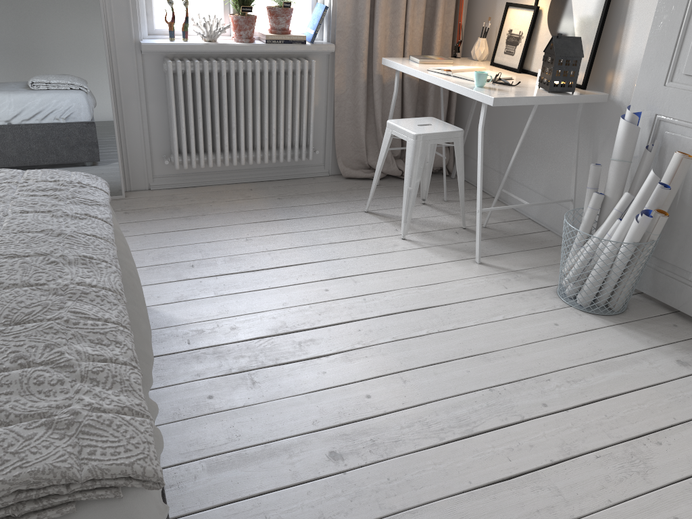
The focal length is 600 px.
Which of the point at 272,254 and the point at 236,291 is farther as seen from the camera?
the point at 272,254

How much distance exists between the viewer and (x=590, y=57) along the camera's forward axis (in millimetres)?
2786

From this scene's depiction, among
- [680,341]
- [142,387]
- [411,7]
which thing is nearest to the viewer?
[142,387]

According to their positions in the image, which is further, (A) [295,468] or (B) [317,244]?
(B) [317,244]

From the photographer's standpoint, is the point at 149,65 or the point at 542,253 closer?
the point at 542,253

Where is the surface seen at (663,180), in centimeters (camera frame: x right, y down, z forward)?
(125, -30, 236)

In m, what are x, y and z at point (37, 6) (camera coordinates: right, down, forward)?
(-1.48, -1.21, 2.88)

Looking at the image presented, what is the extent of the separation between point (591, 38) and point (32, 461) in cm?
282

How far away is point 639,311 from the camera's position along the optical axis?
254cm

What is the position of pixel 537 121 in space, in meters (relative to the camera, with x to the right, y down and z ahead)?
(1.05, -0.75, 3.29)

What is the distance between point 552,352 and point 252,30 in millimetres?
2335

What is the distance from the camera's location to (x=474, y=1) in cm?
367

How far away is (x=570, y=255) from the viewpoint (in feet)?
8.58

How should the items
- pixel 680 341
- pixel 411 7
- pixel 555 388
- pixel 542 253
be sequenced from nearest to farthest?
pixel 555 388 → pixel 680 341 → pixel 542 253 → pixel 411 7

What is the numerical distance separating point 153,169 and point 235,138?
51 cm

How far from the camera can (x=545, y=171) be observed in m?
3.28

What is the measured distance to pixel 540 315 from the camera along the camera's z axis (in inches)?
97.0

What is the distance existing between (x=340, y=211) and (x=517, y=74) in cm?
119

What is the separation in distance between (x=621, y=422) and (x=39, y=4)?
308 cm

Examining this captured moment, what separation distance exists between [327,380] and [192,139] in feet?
6.25

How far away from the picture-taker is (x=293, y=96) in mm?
3536

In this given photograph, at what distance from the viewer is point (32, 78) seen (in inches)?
117

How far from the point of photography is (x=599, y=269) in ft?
8.01
